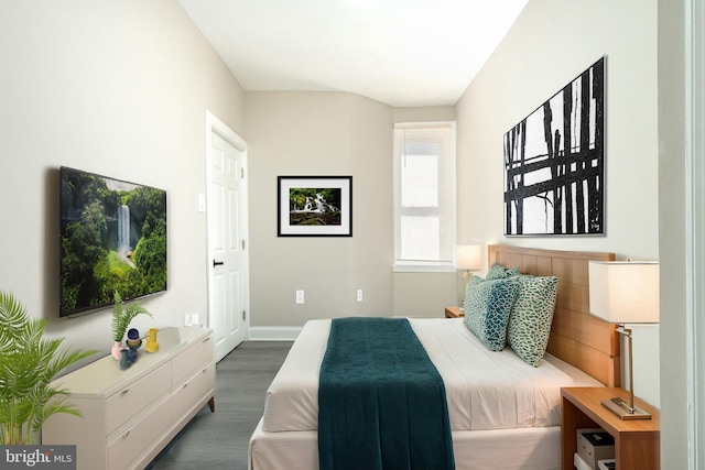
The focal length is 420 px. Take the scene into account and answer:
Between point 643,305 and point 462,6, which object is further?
point 462,6

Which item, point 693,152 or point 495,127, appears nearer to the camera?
point 693,152

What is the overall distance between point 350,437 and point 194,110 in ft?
8.77

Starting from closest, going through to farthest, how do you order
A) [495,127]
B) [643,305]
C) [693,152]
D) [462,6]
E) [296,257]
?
[693,152]
[643,305]
[462,6]
[495,127]
[296,257]

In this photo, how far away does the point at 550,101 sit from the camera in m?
2.44

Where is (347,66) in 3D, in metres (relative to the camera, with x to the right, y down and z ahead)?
(-0.05, -1.61, 4.03)

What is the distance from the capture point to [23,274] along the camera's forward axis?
160 cm

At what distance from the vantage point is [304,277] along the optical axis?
473 cm

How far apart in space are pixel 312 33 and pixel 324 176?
5.39 feet

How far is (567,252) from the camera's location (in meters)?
2.23

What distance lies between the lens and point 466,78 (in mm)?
4223

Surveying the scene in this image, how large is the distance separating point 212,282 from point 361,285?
178 centimetres

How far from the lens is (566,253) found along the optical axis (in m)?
2.25

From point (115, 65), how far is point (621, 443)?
2793 mm

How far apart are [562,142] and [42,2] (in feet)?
8.21

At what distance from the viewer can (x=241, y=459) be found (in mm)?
2207

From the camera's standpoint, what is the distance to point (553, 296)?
2193 mm

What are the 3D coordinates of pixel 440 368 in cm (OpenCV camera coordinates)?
(43, 65, 206)

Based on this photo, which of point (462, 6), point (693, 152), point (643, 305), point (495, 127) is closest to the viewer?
point (693, 152)

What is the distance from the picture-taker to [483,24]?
3.19 m

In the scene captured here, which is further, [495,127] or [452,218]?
[452,218]

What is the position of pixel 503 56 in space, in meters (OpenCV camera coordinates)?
(1.19, -1.40, 3.32)

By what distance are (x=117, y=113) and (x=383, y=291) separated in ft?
11.1
